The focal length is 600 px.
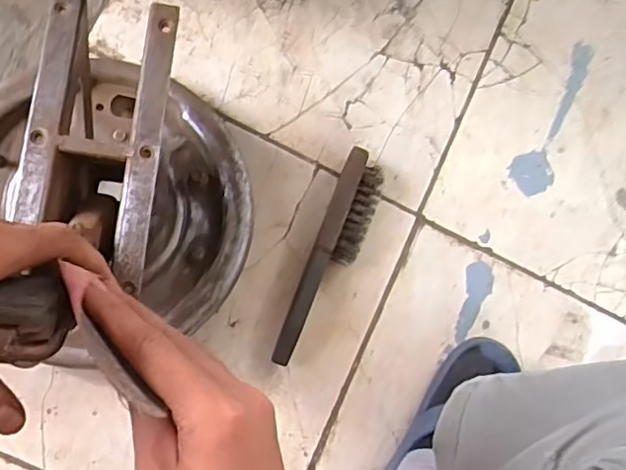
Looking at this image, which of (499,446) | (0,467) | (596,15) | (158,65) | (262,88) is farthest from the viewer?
(596,15)

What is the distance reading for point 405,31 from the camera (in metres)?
0.698

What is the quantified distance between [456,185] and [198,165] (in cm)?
28.3

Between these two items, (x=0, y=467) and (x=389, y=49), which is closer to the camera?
(x=0, y=467)

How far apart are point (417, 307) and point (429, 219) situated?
3.85 inches

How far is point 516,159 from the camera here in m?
0.699

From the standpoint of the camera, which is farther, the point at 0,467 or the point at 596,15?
the point at 596,15

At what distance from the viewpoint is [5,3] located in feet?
2.037

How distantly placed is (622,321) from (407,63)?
37.7 centimetres

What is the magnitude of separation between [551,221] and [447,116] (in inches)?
6.56

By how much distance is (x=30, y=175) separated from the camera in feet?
1.447

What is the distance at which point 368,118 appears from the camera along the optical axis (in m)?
0.674

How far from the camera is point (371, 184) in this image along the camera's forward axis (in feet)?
2.109

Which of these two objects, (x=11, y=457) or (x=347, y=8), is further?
(x=347, y=8)

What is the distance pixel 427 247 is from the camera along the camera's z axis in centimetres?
67.1

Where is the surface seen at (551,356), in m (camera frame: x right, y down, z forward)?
(0.264, 0.137, 0.679)

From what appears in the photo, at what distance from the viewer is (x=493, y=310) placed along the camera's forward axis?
0.672 metres

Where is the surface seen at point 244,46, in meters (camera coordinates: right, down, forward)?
(-0.075, -0.202, 0.660)

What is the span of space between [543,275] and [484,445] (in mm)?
299

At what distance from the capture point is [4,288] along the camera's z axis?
243mm

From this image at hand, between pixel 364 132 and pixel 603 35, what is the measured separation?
1.011 feet

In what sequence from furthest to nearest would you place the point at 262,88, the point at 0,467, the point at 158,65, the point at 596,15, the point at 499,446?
the point at 596,15, the point at 262,88, the point at 0,467, the point at 158,65, the point at 499,446

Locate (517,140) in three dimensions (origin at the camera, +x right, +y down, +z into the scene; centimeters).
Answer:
(22.7, -10.3, 69.6)
